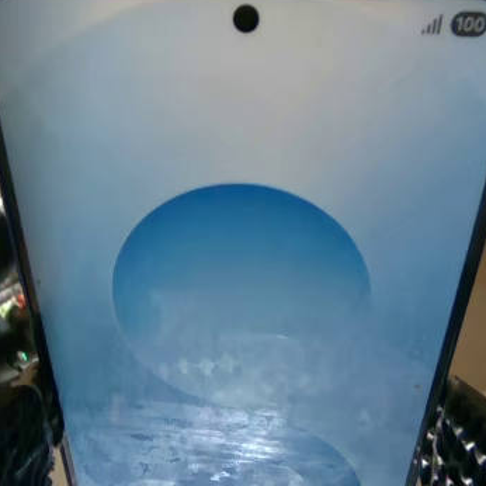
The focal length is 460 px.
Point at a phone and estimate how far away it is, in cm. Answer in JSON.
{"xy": [250, 129], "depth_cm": 6.8}
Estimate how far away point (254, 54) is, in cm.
6.4
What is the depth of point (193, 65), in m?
0.065
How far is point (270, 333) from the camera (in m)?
0.084
